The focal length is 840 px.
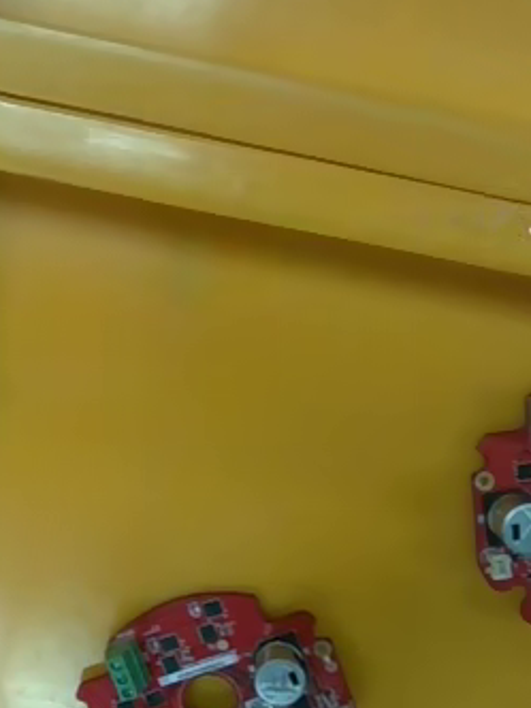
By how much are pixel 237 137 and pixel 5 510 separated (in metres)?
0.149

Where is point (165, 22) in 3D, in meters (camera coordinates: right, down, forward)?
(-0.028, -0.091, 0.238)

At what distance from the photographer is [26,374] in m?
0.256

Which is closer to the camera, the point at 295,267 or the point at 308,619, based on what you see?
the point at 295,267

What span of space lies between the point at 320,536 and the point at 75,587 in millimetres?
84

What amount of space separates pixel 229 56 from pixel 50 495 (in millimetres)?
143

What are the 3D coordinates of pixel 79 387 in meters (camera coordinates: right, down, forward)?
(-0.058, 0.010, 0.258)

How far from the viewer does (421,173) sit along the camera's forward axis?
0.615 ft

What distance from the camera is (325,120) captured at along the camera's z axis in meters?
0.184

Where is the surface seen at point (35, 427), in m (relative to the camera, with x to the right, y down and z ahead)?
(-0.072, 0.023, 0.260)

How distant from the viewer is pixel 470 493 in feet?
0.892

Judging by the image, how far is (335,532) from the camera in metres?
0.273

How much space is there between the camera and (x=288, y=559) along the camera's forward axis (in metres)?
0.274

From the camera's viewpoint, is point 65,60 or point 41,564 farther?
point 41,564

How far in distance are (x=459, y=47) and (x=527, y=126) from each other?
0.098ft

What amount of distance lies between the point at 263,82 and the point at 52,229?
0.093 meters

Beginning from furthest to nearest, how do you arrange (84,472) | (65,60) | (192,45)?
(84,472)
(192,45)
(65,60)

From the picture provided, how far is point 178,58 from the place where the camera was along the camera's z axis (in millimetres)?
179

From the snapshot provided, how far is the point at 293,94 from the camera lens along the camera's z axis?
0.182 metres

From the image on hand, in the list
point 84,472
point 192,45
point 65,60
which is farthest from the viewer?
point 84,472

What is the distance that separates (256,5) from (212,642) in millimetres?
197

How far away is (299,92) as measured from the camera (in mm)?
182

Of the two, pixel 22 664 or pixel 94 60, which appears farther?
pixel 22 664
